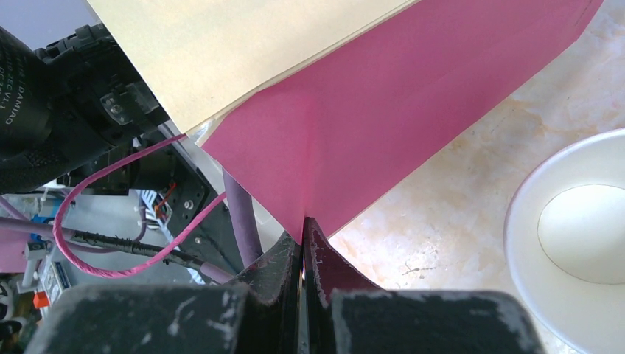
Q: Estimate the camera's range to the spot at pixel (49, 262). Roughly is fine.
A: ~73 centimetres
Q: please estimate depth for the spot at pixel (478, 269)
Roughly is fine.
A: ~26 centimetres
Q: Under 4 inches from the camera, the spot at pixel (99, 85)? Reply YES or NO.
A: NO
